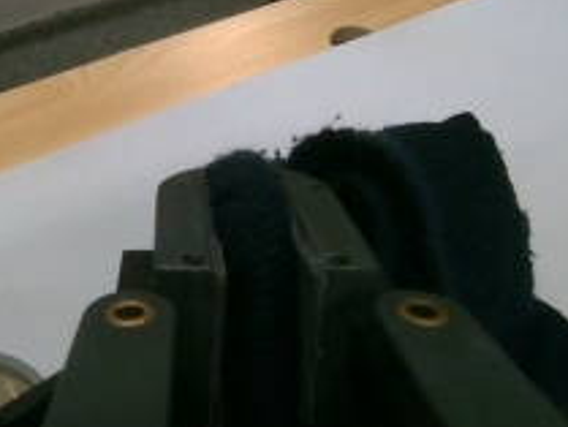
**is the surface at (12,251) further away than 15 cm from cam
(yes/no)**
Yes.

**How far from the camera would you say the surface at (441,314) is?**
Approximately 7.5 cm.

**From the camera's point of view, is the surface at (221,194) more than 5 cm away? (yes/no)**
Yes.

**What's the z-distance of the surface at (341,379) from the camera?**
Approximately 8.3 cm.

